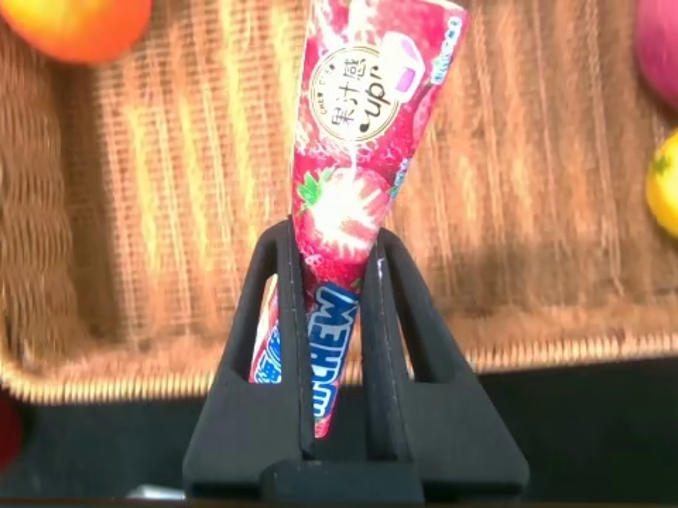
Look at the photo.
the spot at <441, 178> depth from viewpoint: 249 millimeters
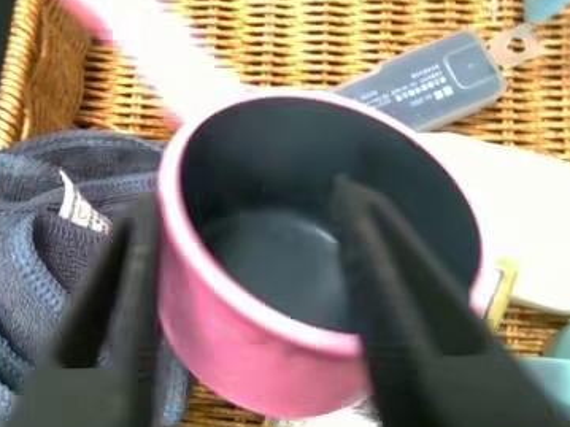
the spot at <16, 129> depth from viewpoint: 169 millimeters
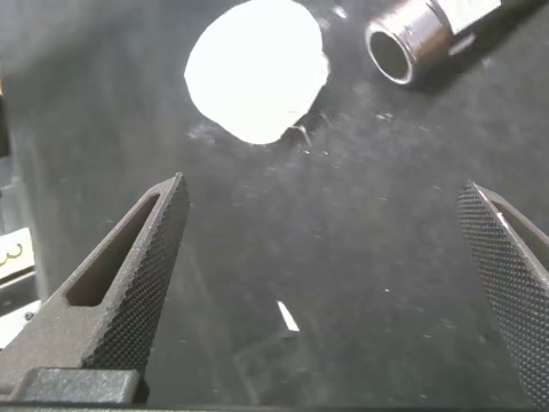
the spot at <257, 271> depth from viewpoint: 258 millimeters
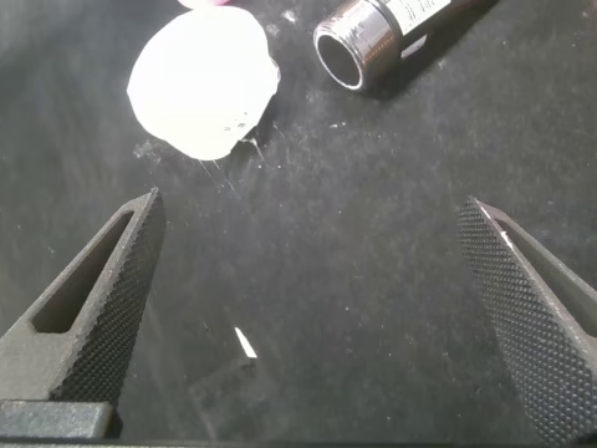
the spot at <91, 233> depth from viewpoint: 306 millimeters
